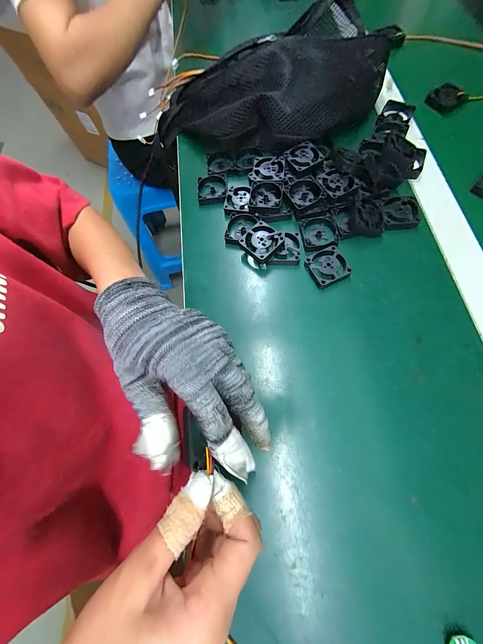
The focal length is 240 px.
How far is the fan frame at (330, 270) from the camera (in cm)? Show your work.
Edges: (309, 275), (344, 258)
Actual size ≈ 4.4 cm
Apparent size = √((344 − 309)² + (275 − 258)²) = 39 px
Depth = focal length × actual size / apparent size = 240 × 4.4 / 39 = 27.1 cm
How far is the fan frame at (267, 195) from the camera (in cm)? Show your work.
Edges: (249, 197), (282, 197)
Actual size ≈ 4.2 cm
Apparent size = 282 − 249 = 33 px
Depth = focal length × actual size / apparent size = 240 × 4.2 / 33 = 30.5 cm
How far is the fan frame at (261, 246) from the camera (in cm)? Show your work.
Edges: (281, 232), (254, 261)
Actual size ≈ 4.6 cm
Apparent size = √((281 − 254)² + (261 − 232)²) = 40 px
Depth = focal length × actual size / apparent size = 240 × 4.6 / 40 = 27.6 cm
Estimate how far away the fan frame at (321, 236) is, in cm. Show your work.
Edges: (301, 237), (337, 228)
Actual size ≈ 4.4 cm
Apparent size = √((337 − 301)² + (237 − 228)²) = 37 px
Depth = focal length × actual size / apparent size = 240 × 4.4 / 37 = 28.5 cm
